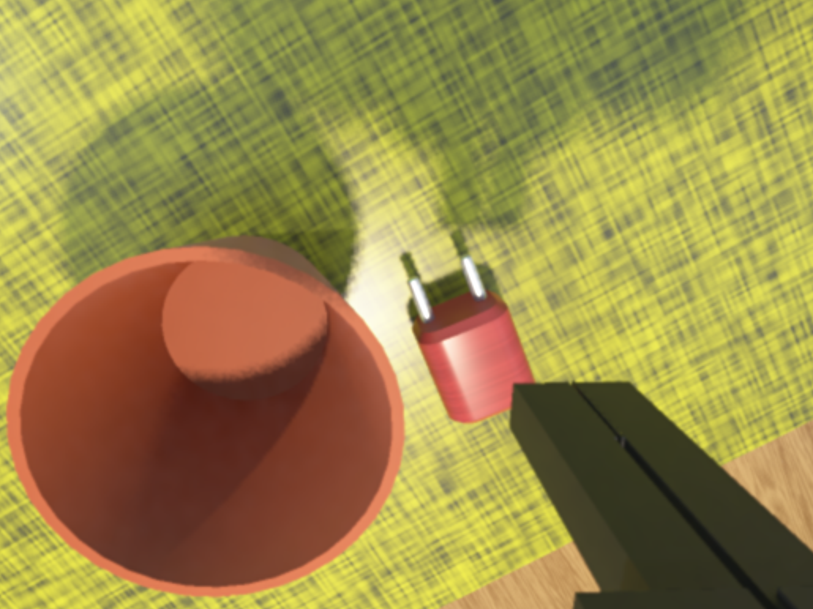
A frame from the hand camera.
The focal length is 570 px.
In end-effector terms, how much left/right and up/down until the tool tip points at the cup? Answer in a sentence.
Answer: Depth aside, aligning with the cup needs a move of 98 mm left and 37 mm down.
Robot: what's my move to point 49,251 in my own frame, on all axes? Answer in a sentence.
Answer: Seen from the gripper's frame, the fingertips reach point 49,251 by moving 151 mm left, 18 mm up and 73 mm forward.
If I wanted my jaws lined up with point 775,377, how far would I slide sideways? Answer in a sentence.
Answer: To be in line with point 775,377, the fingertips should slide 119 mm right.
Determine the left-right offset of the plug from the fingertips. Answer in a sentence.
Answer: Measured sideways from the fingers, the position of the plug is 10 mm left.
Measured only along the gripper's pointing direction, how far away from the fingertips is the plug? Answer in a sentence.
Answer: In the gripper's forward direction, the gap from the tips to the plug measures 50 mm.
